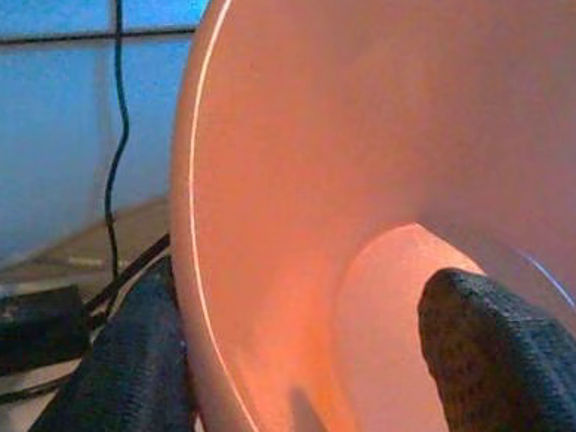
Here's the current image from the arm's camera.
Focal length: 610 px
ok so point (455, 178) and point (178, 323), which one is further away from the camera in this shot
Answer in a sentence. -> The more distant is point (455, 178).
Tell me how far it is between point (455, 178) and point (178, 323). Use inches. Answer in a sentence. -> The distance is about 4.9 inches.
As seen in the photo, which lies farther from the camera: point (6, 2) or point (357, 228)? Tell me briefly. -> Looks like point (6, 2).
